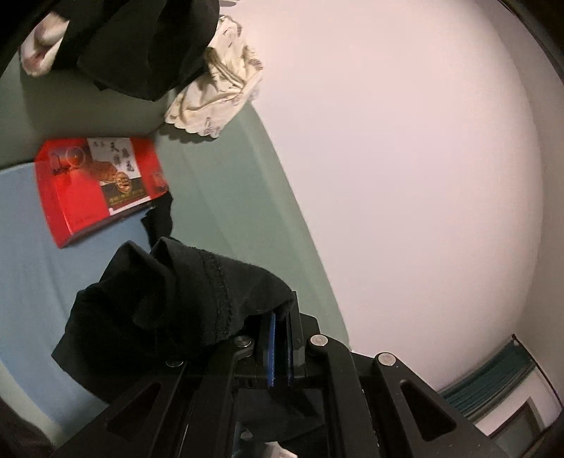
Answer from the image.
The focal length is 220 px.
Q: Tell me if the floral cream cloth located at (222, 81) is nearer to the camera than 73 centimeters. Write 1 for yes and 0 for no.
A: 1
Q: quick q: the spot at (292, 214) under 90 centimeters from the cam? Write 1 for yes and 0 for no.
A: 1
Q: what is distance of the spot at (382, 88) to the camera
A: Approx. 57.5 centimeters.
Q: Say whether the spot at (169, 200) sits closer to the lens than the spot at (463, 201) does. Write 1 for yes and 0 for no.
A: 1
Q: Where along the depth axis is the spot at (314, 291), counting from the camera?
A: Approx. 70.4 centimeters.
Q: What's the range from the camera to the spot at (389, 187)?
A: Approx. 68.2 centimeters.
